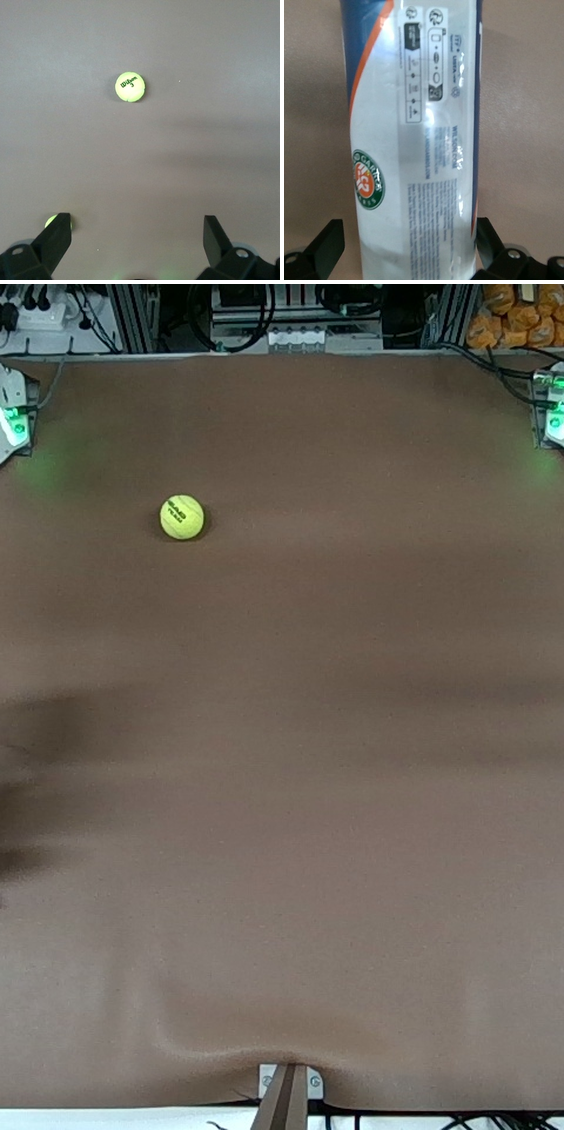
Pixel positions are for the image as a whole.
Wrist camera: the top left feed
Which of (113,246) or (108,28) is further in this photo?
(113,246)

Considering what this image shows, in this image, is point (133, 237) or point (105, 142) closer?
point (105, 142)

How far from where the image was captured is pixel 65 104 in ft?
1.909

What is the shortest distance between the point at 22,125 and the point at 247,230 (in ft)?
2.262

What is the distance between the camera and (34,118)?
59.1cm

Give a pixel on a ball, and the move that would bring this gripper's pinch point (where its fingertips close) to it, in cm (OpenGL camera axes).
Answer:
[130, 87], offset (-2.1, 18.2, -34.4)

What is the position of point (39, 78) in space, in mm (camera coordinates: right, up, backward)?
(-248, 151, -571)

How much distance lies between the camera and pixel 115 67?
0.561 meters

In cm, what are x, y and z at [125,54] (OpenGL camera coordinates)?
(-3.6, 20.9, -55.4)

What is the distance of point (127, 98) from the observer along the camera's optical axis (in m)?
0.528

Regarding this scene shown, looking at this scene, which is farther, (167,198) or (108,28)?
(167,198)

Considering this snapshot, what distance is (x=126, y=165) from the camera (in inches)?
24.00

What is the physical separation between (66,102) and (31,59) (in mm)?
132

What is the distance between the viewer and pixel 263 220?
2.077ft

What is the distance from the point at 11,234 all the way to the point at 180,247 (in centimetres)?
49.0

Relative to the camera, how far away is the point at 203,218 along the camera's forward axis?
636 millimetres

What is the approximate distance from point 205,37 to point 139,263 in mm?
652

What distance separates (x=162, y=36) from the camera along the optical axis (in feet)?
1.783
